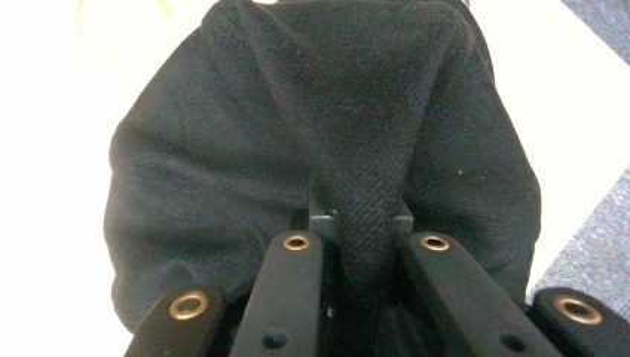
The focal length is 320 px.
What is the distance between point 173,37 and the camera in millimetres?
303

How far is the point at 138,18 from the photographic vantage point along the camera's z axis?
0.301 meters

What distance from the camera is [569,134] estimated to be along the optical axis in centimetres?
33.2

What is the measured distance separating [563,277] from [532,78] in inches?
35.54

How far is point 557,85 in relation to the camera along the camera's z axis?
34.0 cm

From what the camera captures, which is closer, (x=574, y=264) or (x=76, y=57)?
(x=76, y=57)

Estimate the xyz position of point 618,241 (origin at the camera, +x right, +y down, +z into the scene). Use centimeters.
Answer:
(94.7, 19.8, 99.9)

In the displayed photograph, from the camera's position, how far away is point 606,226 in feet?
3.293

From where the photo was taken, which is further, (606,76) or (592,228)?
(592,228)

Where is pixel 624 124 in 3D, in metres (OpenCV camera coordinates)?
(0.328, -0.057, 0.340)

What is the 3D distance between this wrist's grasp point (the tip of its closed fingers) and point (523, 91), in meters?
0.323

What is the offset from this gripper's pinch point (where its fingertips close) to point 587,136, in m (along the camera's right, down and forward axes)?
(0.275, -0.050, 0.220)

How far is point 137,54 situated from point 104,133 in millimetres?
78

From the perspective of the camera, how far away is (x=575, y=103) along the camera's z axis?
338 millimetres

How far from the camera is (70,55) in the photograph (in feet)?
0.943

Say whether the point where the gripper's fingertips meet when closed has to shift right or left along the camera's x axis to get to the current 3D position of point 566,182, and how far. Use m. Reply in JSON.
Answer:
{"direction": "right", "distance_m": 0.246}

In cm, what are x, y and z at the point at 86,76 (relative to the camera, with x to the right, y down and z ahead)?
(-20.4, -9.1, 28.7)

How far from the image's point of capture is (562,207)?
12.58 inches

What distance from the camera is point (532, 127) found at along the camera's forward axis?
1.086 ft

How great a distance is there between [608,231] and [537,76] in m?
0.989

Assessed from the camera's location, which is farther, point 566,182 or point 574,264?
point 574,264

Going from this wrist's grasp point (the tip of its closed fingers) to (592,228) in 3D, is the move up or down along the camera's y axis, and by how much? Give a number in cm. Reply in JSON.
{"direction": "down", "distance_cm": 15.0}

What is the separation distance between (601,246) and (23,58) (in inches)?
54.29

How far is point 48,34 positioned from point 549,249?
506mm

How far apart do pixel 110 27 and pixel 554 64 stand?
1.474 ft
